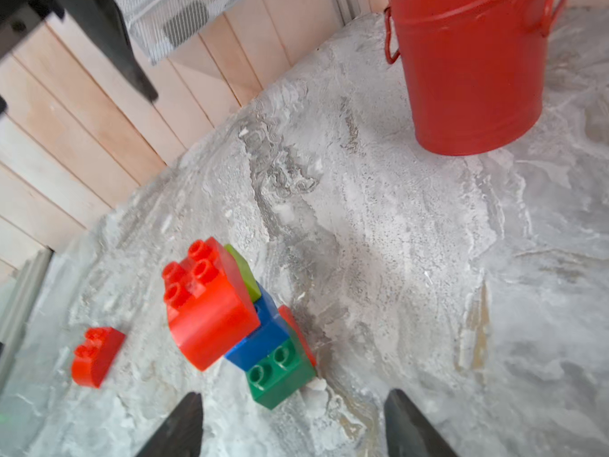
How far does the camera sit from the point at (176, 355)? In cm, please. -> 25.4 cm
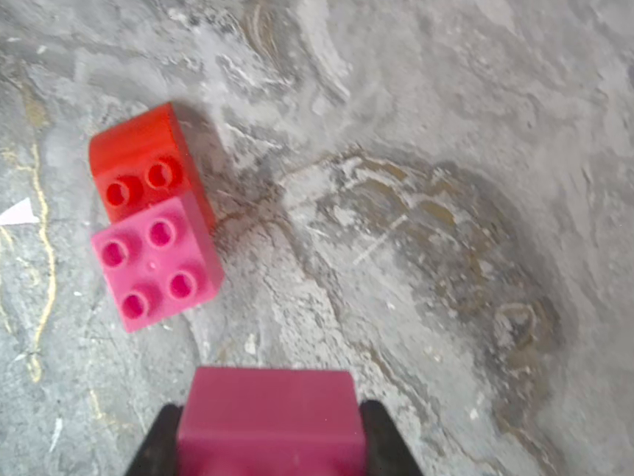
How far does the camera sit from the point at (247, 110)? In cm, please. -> 18.5 cm
